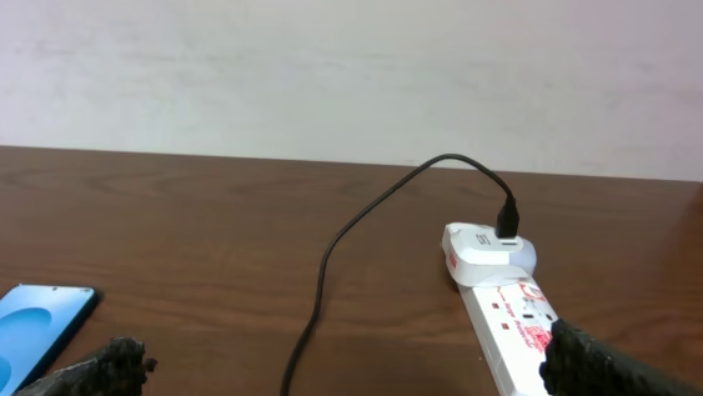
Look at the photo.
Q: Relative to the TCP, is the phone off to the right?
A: No
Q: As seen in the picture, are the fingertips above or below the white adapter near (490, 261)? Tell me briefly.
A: In the picture, the fingertips are below the white adapter near (490, 261).
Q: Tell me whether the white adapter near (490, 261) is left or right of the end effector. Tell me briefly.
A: Hmm, right.
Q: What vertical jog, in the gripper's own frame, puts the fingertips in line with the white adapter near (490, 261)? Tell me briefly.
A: You'd move 9.9 cm down.
